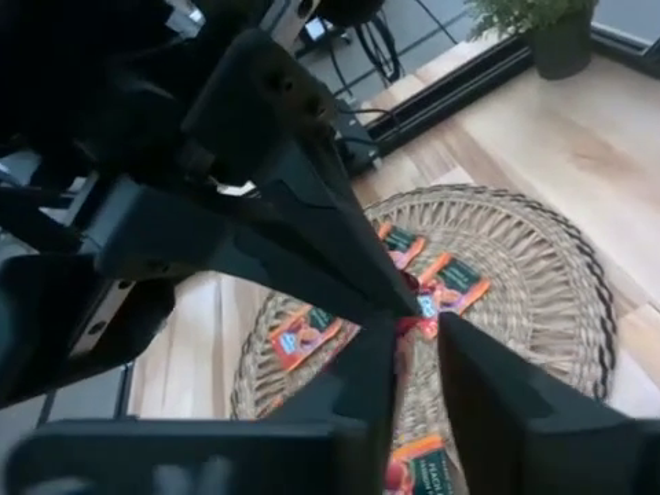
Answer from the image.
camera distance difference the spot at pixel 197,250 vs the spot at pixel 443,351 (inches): 1.3
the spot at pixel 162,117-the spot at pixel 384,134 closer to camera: spot at pixel 162,117
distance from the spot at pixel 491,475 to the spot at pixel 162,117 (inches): 4.4
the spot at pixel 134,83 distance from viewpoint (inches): 4.7
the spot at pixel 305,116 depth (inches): 4.8
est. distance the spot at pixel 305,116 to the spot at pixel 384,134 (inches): 21.0
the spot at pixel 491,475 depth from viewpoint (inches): 2.7
